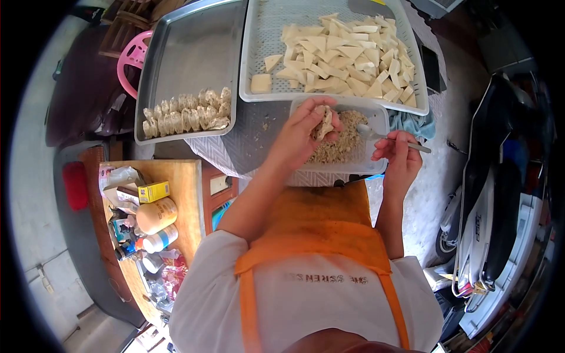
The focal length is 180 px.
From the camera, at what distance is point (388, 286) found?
190mm

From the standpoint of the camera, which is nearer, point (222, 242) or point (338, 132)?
point (222, 242)

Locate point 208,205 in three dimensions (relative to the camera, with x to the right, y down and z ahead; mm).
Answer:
(-325, 84, 712)

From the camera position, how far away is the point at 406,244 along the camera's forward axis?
3.750ft

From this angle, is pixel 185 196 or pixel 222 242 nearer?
pixel 222 242

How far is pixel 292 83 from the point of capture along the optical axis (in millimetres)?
374

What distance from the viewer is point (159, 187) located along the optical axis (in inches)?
20.79

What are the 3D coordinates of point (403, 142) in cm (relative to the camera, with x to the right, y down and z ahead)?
(18.6, -6.9, 23.8)

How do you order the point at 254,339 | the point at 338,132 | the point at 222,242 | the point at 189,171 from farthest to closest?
the point at 189,171 > the point at 338,132 > the point at 222,242 > the point at 254,339

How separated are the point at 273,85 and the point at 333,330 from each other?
1.516 feet

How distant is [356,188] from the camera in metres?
0.48

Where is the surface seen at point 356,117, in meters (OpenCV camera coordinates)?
(0.158, -0.154, 0.363)

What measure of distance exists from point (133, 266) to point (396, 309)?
1.23m

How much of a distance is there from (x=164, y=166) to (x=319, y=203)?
0.58 m

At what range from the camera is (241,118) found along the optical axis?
401mm

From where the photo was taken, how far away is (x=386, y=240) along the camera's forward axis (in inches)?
12.87

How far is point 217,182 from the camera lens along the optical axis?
33.77 inches

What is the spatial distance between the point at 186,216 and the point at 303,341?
630 millimetres

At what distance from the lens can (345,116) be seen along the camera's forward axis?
0.37 m

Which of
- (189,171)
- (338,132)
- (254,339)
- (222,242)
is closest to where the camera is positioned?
(254,339)

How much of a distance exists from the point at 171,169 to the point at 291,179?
47.1cm

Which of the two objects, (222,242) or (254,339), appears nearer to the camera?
(254,339)

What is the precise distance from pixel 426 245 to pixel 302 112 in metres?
1.53
